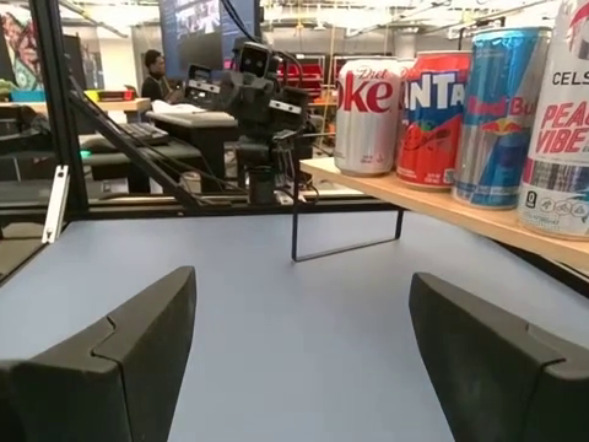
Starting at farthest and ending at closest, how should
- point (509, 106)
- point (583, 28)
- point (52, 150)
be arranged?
point (52, 150), point (509, 106), point (583, 28)

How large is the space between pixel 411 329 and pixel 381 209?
1.435 feet

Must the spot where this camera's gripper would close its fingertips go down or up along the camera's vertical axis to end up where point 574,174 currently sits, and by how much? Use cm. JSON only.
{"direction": "up", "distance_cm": 4.8}

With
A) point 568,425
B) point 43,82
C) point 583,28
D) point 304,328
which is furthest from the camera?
point 43,82

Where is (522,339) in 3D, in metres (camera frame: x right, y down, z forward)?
(0.040, 0.021, 0.072)

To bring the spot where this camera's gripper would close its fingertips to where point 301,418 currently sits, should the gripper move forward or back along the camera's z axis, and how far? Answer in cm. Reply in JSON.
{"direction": "forward", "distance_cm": 19.4}

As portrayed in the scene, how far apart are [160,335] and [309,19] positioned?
4.019 metres

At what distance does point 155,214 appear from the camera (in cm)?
76.4

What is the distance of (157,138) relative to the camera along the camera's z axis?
123.5cm

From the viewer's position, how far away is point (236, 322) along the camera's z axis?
42.5 centimetres

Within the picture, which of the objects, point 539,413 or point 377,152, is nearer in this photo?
point 539,413

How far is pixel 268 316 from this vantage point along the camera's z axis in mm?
440

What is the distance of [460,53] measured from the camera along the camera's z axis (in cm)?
34.5

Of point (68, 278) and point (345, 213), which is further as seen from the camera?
point (345, 213)

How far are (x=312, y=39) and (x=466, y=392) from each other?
157.48 inches

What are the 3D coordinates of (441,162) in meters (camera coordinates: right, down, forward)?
(0.133, -0.053, 0.370)

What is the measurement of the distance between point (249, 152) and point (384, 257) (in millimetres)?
321

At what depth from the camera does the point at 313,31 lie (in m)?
3.679

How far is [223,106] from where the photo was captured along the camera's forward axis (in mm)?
592

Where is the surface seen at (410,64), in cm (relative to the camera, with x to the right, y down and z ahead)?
(12.2, -16.6, 43.0)

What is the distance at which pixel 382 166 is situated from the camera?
0.442 metres

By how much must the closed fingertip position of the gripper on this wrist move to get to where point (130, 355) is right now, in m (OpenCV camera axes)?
(-0.029, 0.002, -0.048)

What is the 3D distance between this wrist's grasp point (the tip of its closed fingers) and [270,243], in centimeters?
53.3

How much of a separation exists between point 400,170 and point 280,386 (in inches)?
9.12

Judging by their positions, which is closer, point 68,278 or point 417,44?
point 68,278

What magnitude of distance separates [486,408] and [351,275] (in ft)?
1.551

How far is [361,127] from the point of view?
1.397 ft
